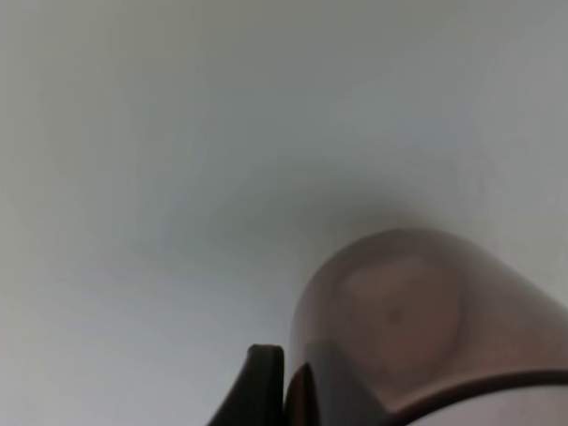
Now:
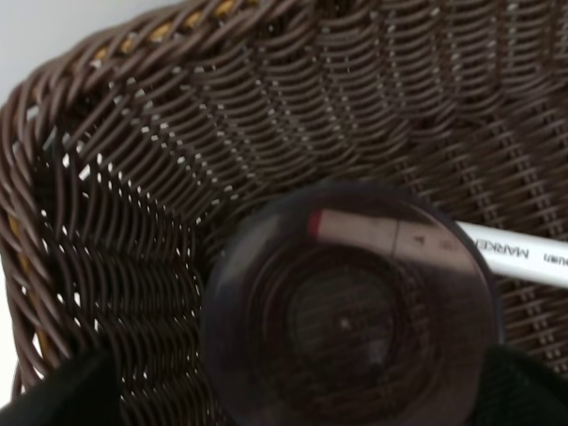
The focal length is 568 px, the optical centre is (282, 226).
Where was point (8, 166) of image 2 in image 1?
out of view
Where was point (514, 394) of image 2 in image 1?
on the gripper
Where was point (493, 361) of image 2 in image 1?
on the gripper
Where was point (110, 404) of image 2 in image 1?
on the gripper
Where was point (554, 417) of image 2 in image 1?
on the gripper
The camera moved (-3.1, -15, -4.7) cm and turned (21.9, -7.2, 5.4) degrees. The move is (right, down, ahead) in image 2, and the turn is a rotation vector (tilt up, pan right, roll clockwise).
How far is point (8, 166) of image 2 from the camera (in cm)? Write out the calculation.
Same point in image 1: out of view, so can't triangulate
Depth by eye ≈ 17.0 cm
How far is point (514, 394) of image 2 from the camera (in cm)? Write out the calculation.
Same point in image 1: it moves with the camera, so can't triangulate
Depth by eye ≈ 10.5 cm
